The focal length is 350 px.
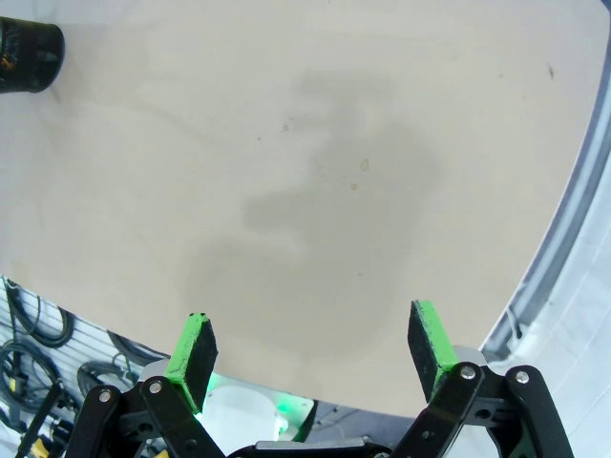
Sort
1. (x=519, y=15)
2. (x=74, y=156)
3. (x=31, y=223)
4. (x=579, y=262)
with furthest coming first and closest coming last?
(x=579, y=262) > (x=31, y=223) > (x=74, y=156) > (x=519, y=15)

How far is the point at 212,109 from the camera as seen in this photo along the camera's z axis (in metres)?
0.29

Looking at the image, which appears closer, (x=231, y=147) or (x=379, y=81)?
(x=379, y=81)

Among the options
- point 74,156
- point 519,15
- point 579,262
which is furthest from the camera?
point 579,262

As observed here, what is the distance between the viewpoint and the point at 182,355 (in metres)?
0.11

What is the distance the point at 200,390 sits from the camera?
0.11 meters

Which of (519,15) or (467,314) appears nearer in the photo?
(519,15)

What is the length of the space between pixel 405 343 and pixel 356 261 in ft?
0.40

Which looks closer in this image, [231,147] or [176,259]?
[231,147]

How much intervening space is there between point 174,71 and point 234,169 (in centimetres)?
11.1

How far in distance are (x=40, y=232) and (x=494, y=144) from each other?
51.4cm

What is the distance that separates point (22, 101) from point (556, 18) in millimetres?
598

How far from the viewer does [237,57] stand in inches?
10.81

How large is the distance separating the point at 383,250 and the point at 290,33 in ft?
0.73

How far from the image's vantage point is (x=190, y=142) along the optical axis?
0.30 metres

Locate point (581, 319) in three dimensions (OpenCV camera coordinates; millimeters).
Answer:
(1143, 344, 1083)

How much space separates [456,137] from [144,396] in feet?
1.03

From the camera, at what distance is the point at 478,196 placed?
1.037ft

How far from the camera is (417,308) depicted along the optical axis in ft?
0.41

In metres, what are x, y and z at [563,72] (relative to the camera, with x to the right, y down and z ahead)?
(0.274, -0.175, 0.265)

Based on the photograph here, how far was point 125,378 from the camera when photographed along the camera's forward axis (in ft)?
1.87

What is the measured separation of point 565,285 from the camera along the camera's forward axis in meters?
1.23

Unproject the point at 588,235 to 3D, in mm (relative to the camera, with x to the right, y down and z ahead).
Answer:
(1241, -5, 1165)
